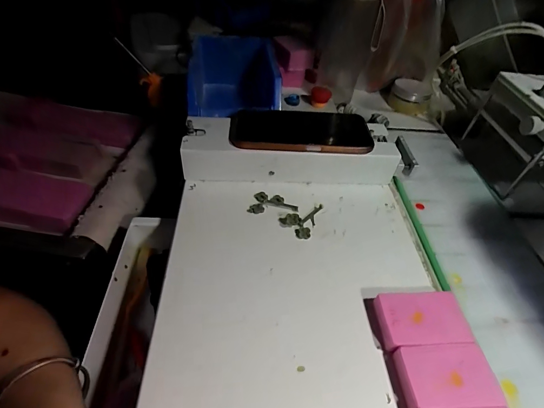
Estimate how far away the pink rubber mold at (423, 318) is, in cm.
27.1
